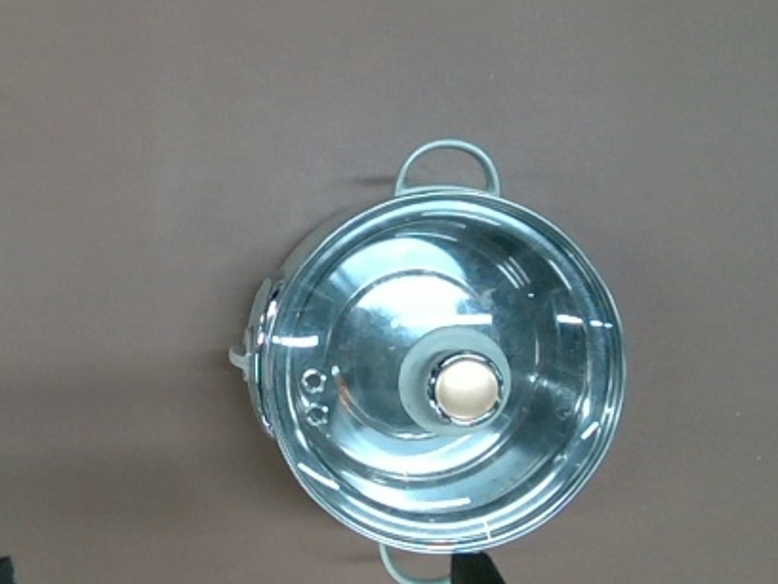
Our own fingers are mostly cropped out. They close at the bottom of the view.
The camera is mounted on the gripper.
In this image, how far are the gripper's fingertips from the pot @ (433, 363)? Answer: Roughly 29.7 cm
